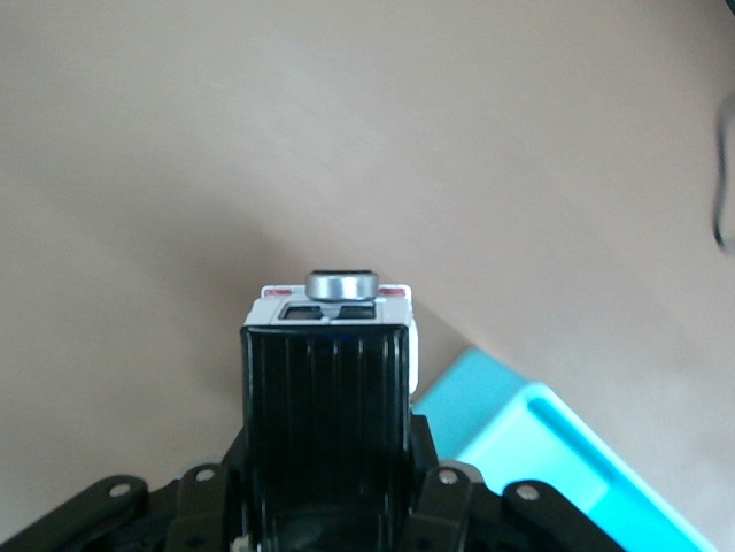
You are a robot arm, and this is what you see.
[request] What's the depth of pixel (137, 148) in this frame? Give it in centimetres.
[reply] 30.6 cm
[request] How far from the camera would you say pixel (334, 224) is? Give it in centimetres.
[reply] 34.1 cm
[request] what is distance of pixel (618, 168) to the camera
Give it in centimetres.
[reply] 37.6 cm
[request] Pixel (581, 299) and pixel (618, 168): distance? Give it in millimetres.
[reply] 116 mm
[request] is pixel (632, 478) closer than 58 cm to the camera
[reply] yep
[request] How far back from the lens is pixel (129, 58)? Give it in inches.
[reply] 11.6 in
